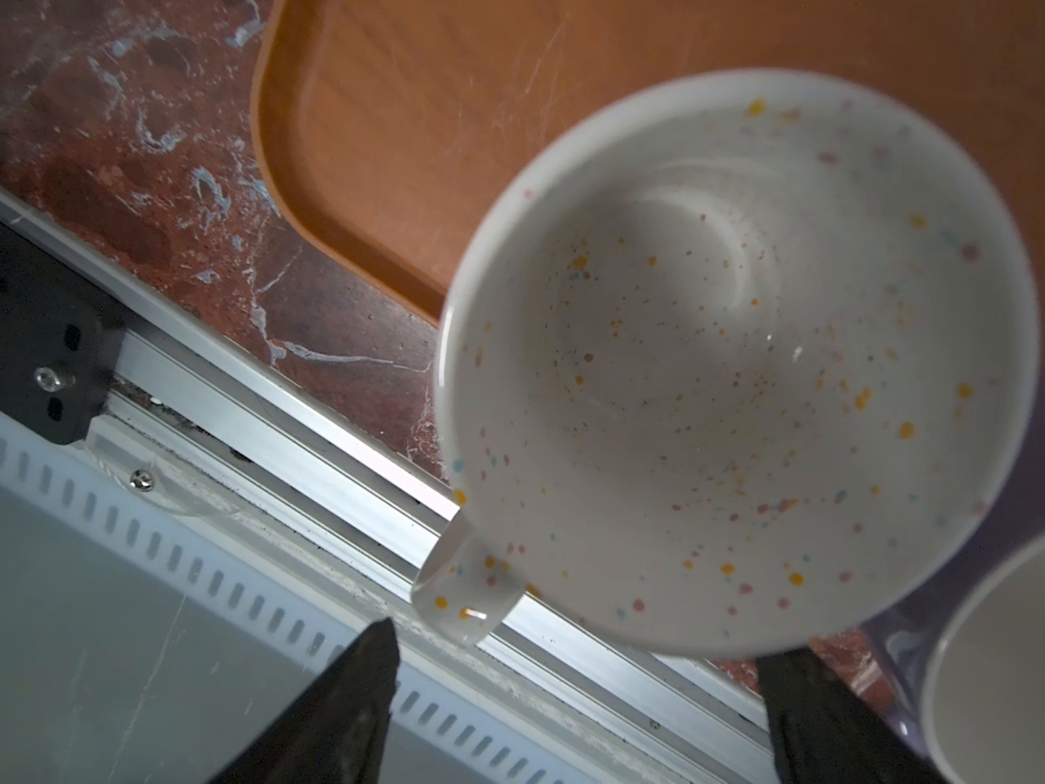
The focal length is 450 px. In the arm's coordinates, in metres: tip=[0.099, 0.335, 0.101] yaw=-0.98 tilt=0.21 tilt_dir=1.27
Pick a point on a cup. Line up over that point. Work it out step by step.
Cup: at (1035, 695)
Spot straight below the gripper: (594, 448)
Offset right in the picture ≈ 0.121 m
Offset up in the picture ≈ -0.032 m
Picture right, in the arm's axes = (cos(yaw), sin(yaw)) = (cos(-0.98), sin(-0.98)) = (0.557, -0.830)
Picture up, in the arm's axes = (-sin(yaw), cos(yaw)) = (0.830, 0.557)
Move = offset right * picture right + offset up * picture up = 0.121 * (0.557, -0.830) + (-0.032) * (0.830, 0.557) = (0.041, -0.118) m
Goal = tip + move = (0.099, 0.335) + (0.041, -0.118) = (0.140, 0.217) m
Length of the move = sqrt(0.041^2 + (-0.118)^2) = 0.125 m
Lined up before the move (within 0.02 m)? 0.125 >= 0.02, so no
